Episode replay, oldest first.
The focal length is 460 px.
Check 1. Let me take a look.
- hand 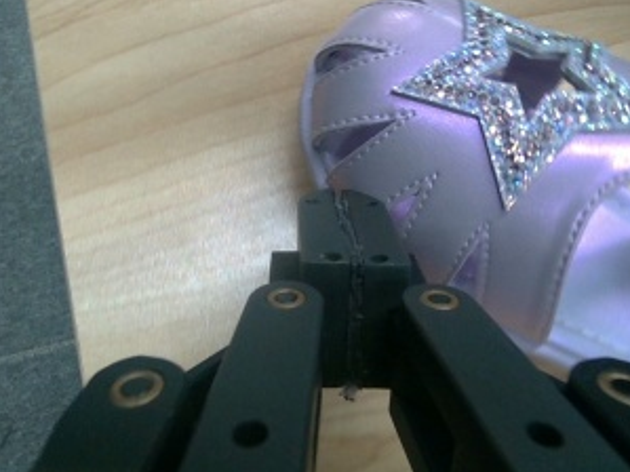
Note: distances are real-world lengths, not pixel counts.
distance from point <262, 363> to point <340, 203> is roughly 0.046 meters
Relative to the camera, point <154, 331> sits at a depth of 0.111 meters.
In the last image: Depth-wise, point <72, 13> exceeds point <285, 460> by 0.088 meters.
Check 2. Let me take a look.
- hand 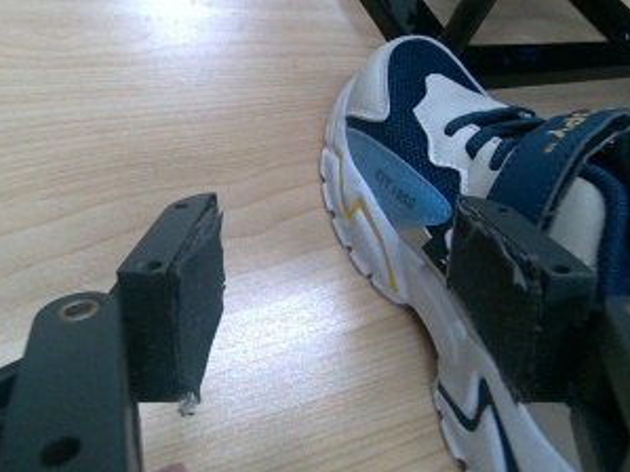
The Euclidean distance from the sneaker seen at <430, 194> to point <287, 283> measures 0.066 meters.
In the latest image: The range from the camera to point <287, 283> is 0.184 meters.
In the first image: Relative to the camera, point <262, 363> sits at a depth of 0.061 meters.
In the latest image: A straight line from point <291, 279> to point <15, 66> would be 0.155 meters long.
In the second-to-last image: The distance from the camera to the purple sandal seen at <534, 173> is 0.102 meters.
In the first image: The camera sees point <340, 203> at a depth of 0.099 meters.
